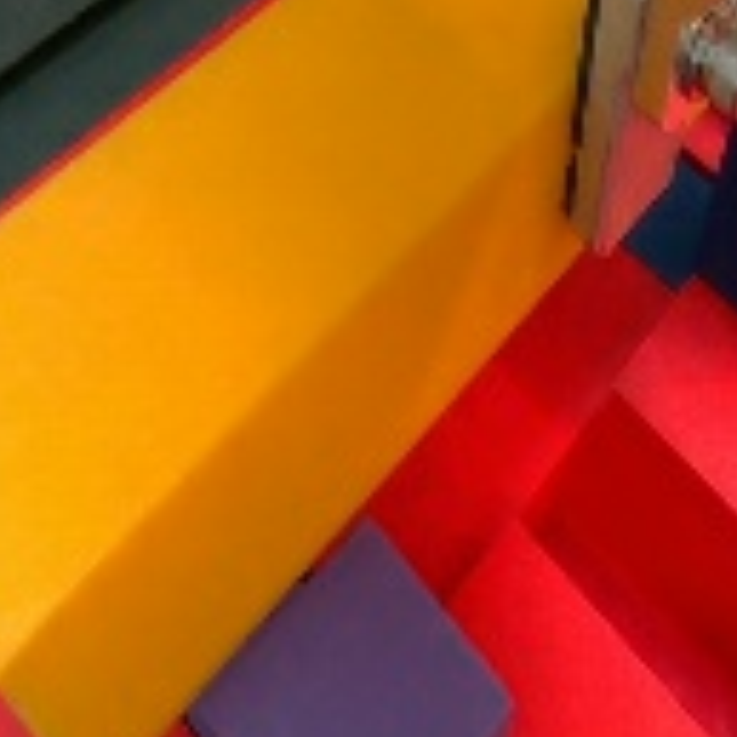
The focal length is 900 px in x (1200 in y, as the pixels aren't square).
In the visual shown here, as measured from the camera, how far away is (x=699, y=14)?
0.103m

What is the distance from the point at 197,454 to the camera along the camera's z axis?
0.096 m

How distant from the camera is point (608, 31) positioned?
0.105m

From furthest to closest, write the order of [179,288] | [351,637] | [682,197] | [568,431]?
[682,197]
[568,431]
[351,637]
[179,288]

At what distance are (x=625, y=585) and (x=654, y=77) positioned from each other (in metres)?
0.147

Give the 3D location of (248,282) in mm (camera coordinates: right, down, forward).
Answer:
(-14, -8, 105)

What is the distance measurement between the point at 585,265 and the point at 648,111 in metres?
0.121

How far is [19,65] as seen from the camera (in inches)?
13.13

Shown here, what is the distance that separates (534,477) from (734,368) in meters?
0.051

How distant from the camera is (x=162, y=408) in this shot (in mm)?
99

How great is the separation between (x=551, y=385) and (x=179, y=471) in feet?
0.445

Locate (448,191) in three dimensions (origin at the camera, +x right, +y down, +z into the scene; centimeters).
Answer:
(1.0, -1.6, 10.9)

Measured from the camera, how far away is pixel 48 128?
32.0 cm

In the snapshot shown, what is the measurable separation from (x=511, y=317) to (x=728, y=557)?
3.68 inches

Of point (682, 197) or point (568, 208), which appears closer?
point (568, 208)

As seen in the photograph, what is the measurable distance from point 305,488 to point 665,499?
0.394 feet

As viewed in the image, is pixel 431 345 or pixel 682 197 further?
pixel 682 197

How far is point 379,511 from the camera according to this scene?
20.5cm

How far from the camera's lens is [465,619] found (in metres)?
0.183

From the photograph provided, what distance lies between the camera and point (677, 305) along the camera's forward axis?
21.0 centimetres

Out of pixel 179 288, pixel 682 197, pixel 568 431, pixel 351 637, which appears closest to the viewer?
pixel 179 288

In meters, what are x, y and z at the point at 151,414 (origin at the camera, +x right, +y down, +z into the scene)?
(-0.023, 0.003, 0.099)

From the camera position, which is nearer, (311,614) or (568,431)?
(311,614)
